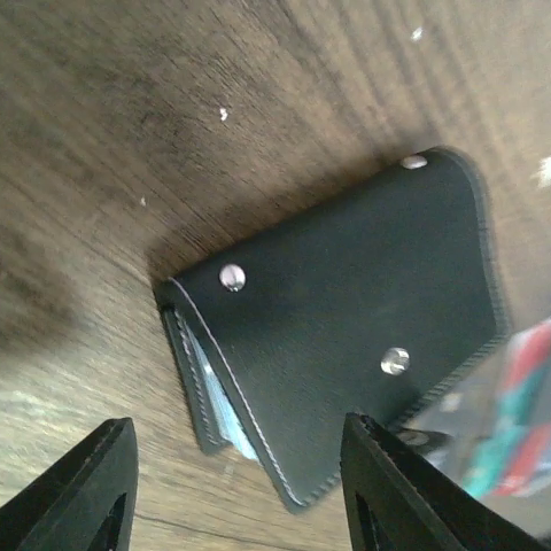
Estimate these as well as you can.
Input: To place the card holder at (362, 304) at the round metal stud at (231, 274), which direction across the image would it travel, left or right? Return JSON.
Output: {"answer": "left"}
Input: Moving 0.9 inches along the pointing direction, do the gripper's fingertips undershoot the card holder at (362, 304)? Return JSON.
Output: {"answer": true}
